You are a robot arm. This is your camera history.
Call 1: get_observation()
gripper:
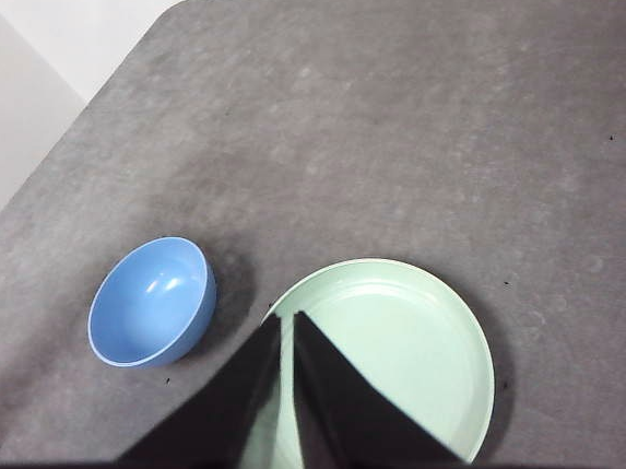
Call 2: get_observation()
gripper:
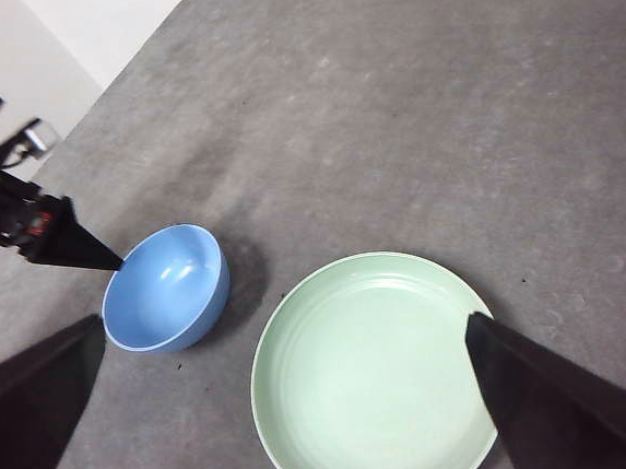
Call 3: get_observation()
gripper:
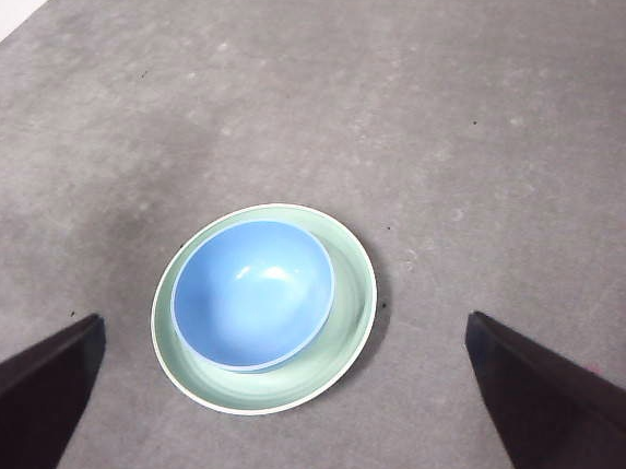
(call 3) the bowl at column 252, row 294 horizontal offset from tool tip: left by 3.0 cm
